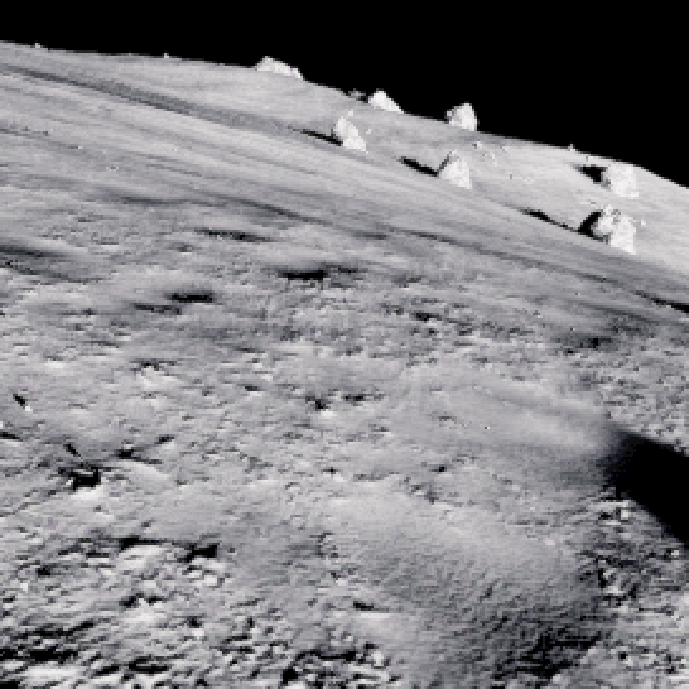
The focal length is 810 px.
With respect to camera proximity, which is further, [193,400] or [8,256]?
[8,256]

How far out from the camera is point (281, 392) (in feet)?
12.7

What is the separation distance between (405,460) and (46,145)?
754cm

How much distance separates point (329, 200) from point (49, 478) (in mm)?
8942

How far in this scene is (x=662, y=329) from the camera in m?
7.31

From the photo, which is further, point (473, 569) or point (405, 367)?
point (405, 367)

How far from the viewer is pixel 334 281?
615 cm

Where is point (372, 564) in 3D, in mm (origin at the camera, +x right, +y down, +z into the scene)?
(80, 689, 2704)

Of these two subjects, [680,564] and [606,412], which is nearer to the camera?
[680,564]

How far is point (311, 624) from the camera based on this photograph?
7.70 feet

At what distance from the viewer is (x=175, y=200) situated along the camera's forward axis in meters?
7.70

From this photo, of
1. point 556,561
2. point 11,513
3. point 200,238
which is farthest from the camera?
point 200,238

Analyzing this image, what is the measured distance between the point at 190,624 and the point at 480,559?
1108 millimetres

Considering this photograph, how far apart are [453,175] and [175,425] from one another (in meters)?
52.3

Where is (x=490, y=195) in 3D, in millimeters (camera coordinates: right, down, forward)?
(9770, -10243, 54395)

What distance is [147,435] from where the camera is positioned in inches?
123

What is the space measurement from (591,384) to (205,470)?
9.82 feet

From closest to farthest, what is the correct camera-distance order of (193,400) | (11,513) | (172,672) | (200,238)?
(172,672), (11,513), (193,400), (200,238)

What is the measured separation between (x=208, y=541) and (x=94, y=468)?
1.74 ft

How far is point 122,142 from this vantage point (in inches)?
459

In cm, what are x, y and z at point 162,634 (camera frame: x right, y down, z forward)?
(-48, 74, 216)

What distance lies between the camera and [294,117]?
2916 inches

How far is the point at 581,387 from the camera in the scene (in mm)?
5076
